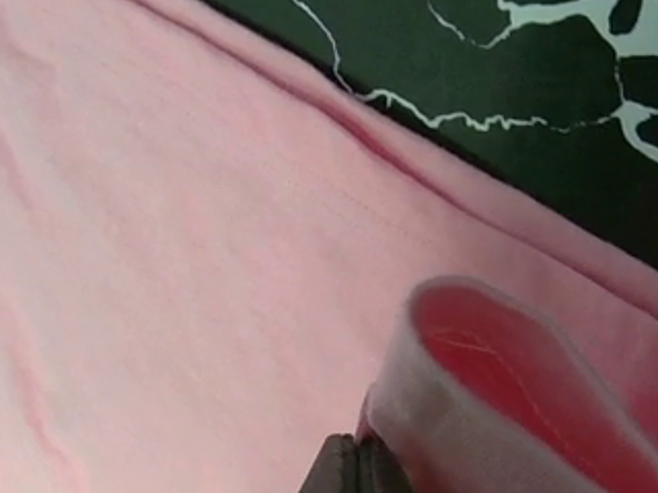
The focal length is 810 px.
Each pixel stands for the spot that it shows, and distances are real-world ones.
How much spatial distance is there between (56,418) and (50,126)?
149mm

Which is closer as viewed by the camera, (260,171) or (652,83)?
(652,83)

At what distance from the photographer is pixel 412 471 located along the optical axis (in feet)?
0.44

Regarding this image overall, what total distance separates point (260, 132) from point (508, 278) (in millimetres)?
69

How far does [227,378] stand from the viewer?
242 millimetres

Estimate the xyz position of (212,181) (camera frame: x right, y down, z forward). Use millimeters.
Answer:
(-29, -16, 211)

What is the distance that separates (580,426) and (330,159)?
7.9 cm

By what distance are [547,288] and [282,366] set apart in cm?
9.2

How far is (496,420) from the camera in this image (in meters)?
0.13

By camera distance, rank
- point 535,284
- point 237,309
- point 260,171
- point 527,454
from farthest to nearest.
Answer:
point 237,309 → point 260,171 → point 535,284 → point 527,454

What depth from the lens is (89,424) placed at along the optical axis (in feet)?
1.07

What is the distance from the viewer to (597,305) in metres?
0.14

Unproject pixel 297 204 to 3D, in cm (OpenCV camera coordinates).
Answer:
(-0.7, -0.9, 19.0)

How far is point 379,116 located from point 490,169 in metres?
0.03

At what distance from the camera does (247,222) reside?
8.14 inches

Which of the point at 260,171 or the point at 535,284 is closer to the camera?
the point at 535,284

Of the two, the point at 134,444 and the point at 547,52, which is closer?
the point at 547,52

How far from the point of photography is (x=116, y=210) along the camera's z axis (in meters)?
0.25

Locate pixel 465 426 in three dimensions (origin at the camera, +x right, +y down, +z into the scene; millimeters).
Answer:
(22, 29, 128)

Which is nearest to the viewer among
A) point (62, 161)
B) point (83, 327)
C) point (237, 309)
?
point (237, 309)

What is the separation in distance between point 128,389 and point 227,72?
5.65 inches

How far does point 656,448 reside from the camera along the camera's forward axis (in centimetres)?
12.4

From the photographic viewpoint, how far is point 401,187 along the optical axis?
0.544 feet
